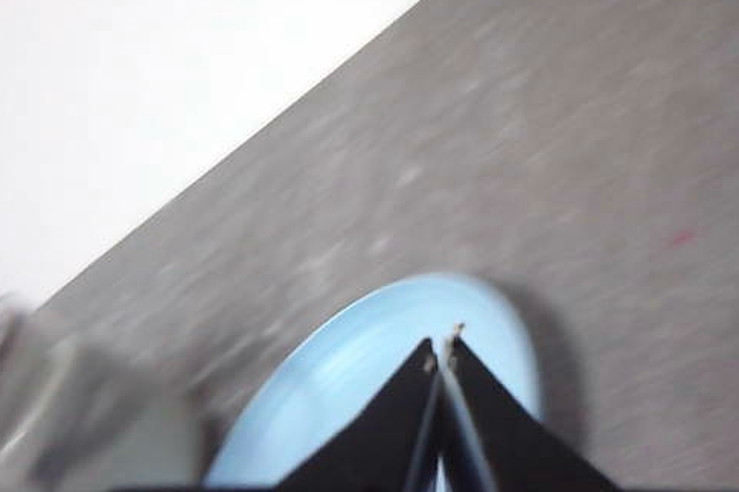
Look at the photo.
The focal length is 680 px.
> Distance and direction, both horizontal and vertical, from the gripper's aim to the blue plate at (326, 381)?
I'd say 6.2 cm left and 14.1 cm down.
